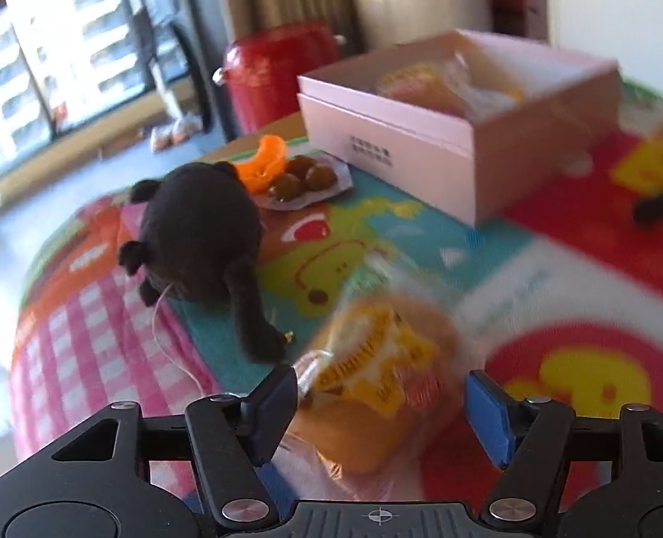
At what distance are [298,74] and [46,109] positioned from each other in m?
2.162

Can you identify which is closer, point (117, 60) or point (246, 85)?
point (246, 85)

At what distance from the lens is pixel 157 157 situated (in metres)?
2.076

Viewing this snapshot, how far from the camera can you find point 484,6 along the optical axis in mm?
967

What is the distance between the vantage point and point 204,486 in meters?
0.068

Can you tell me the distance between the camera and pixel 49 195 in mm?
2111

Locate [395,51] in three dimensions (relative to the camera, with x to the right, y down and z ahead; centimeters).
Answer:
(5.8, -21.0, 40.2)

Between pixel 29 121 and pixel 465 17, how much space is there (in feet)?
8.231

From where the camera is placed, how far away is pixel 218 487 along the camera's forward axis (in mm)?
67

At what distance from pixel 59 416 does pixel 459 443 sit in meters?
0.217

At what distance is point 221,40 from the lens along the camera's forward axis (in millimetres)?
1130

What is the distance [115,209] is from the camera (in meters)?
0.400

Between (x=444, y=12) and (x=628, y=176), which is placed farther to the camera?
(x=444, y=12)

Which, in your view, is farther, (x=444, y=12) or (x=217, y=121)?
(x=217, y=121)

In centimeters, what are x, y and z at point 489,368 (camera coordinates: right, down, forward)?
(7.0, 4.5, 19.1)

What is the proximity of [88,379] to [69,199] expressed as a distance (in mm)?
2152

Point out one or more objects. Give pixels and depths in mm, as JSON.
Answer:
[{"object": "black plush toy", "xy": [196, 233], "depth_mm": 227}, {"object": "wrapped bun", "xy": [384, 373], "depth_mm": 129}, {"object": "colourful mat", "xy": [590, 257], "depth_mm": 228}, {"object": "pink box", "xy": [408, 136], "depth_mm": 278}]

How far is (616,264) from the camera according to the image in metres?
0.219
